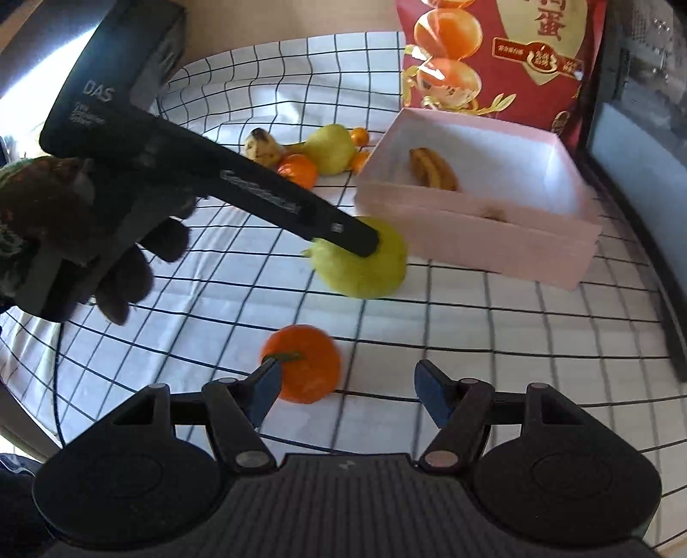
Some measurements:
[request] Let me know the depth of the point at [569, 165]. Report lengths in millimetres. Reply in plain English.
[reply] In camera coordinates, the point at [569, 165] has a depth of 240 mm.
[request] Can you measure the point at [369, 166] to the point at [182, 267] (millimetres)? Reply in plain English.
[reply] From the point at [369, 166] to the point at [182, 267] it is 200 mm.
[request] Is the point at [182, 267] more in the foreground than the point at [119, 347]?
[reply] no
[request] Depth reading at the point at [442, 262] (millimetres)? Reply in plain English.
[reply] Judging by eye, the point at [442, 262] is 255 mm from the camera.
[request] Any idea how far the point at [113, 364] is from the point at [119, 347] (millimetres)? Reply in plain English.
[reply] The estimated distance from the point at [119, 347] to the point at [113, 364] is 17 mm.
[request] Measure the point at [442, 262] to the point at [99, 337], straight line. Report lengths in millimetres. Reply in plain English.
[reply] From the point at [442, 262] to the point at [99, 337] it is 324 mm.
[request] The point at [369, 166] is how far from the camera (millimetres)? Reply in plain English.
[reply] In camera coordinates, the point at [369, 166] has a depth of 249 mm.
